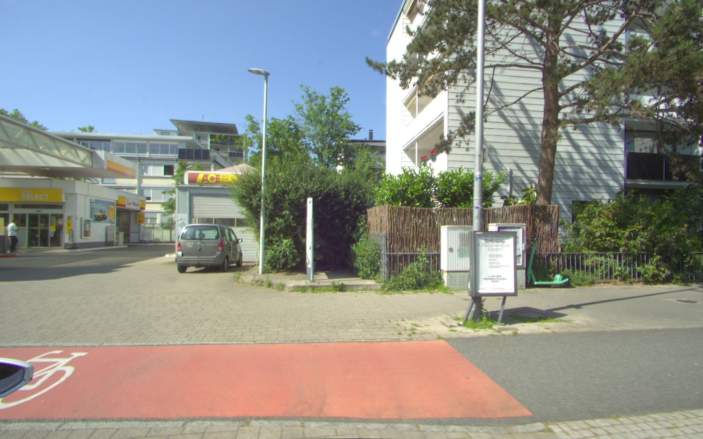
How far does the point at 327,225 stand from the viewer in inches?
409

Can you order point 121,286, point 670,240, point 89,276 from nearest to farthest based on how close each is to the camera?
point 121,286 → point 670,240 → point 89,276

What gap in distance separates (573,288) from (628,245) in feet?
6.53

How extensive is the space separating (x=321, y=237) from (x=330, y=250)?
0.64 m

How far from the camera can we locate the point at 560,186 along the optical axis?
1506 cm

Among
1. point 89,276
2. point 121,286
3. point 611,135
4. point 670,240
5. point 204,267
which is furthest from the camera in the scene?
point 611,135

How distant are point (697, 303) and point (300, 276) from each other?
8433 millimetres

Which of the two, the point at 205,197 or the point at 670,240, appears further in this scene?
the point at 205,197

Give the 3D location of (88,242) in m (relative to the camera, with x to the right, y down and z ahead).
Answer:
(-17.94, 1.06, 24.51)

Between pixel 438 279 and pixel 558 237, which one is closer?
pixel 438 279

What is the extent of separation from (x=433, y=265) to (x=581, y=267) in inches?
172

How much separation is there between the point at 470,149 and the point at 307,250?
8423 mm

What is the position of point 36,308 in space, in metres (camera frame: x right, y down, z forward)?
(-5.29, 1.32, 6.03)

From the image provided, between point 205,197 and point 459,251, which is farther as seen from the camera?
point 205,197

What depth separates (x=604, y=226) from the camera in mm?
9435

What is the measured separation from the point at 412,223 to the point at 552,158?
680 cm

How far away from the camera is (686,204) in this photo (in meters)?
13.9

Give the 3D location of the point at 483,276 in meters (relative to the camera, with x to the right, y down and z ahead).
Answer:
(1.93, 0.70, 5.26)

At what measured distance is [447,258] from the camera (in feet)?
26.1

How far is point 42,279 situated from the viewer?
9.48m

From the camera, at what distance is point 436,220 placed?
8370 millimetres

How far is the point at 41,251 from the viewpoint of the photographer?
2037 cm

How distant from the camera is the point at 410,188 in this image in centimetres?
1006
